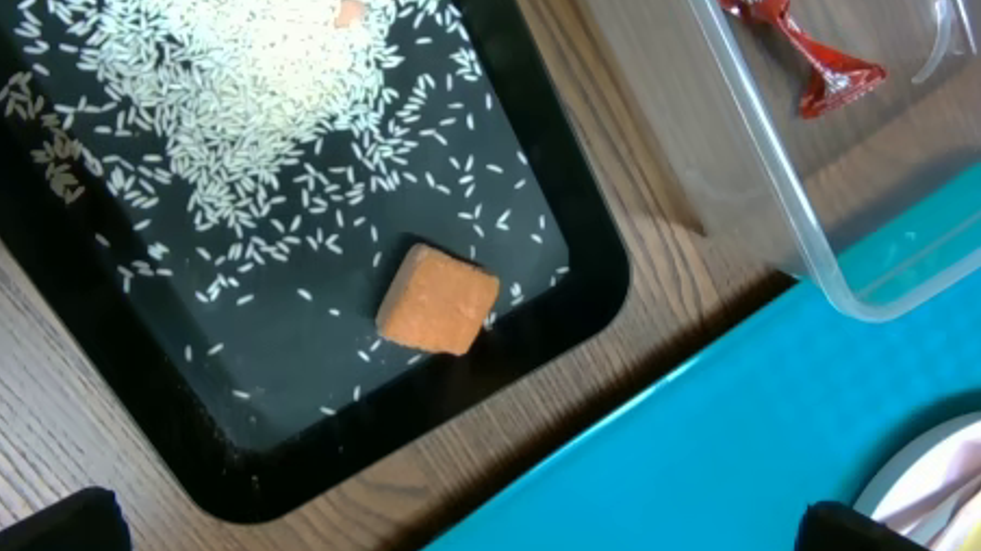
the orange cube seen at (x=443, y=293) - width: 39 millimeters
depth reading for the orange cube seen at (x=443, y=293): 274 millimeters
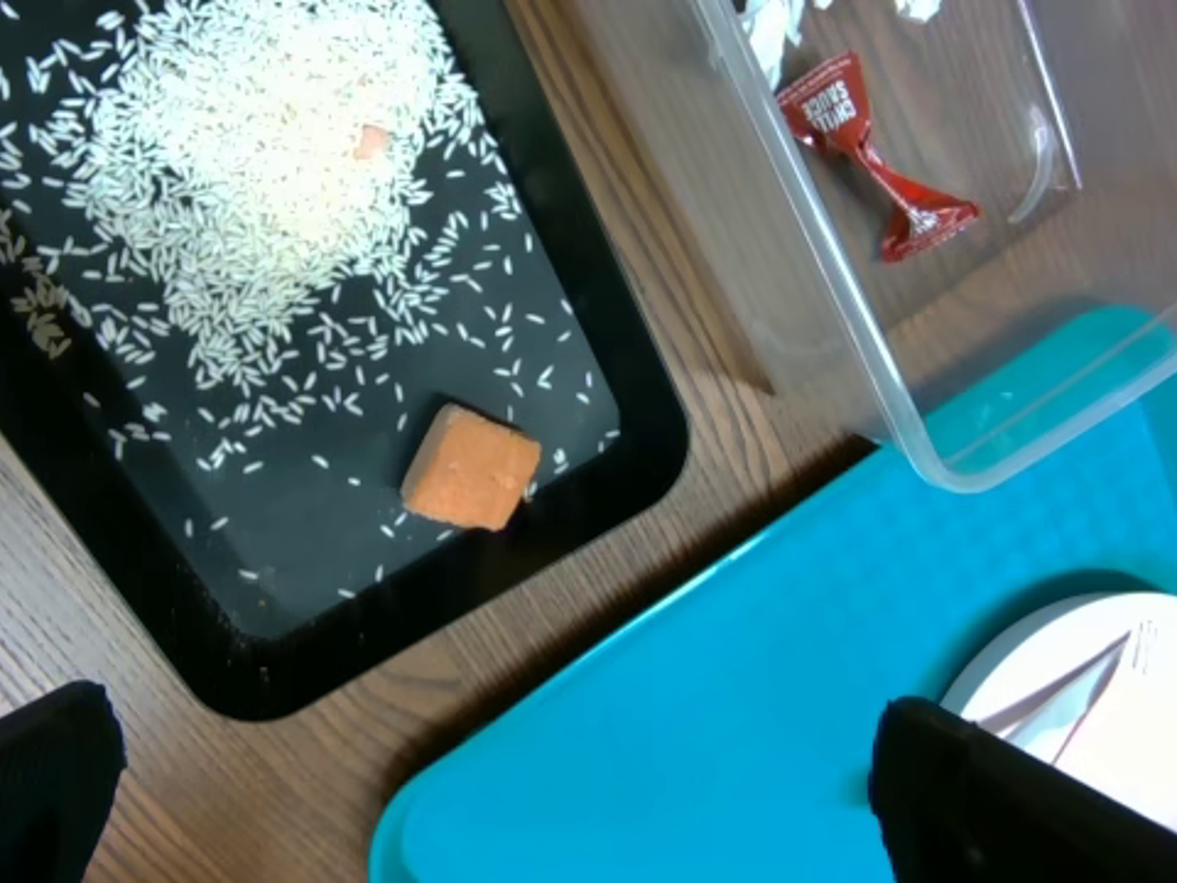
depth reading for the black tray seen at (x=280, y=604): 293 millimeters
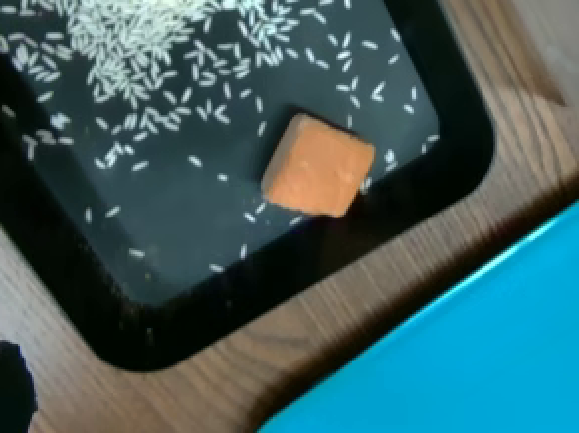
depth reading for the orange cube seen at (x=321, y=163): 272 millimeters
